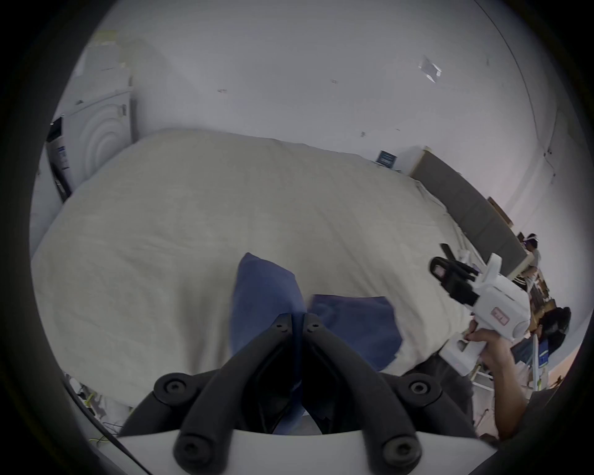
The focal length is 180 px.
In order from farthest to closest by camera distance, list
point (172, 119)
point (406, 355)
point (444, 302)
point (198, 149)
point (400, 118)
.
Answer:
point (400, 118)
point (172, 119)
point (198, 149)
point (444, 302)
point (406, 355)

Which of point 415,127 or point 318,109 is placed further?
point 415,127

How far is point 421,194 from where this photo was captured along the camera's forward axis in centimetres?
100.1

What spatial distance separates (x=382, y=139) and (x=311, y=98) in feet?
2.08

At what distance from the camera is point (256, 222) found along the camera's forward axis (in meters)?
0.43

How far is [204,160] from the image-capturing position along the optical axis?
576mm

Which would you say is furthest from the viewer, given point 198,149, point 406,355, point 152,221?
point 198,149

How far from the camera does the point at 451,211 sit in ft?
2.93

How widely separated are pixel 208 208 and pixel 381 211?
61.8 cm

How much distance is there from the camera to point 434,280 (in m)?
0.48

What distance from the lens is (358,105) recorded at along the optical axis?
0.92 m

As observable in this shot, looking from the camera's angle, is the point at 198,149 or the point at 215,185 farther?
the point at 198,149

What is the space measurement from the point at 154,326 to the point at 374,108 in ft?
4.95

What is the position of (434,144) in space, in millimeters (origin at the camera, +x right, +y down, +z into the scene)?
(1260, -864, 1140)

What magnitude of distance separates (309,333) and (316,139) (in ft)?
4.10

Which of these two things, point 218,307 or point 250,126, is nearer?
point 218,307

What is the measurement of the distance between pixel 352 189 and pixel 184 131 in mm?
1003

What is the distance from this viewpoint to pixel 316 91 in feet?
2.76

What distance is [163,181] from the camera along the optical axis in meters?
0.43

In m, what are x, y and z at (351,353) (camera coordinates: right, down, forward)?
(0.024, 0.051, 0.064)

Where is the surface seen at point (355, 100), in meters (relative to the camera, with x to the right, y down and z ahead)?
(0.391, -0.919, 0.895)

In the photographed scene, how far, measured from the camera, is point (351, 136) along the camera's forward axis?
109.7cm

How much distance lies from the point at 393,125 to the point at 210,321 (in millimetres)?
1542
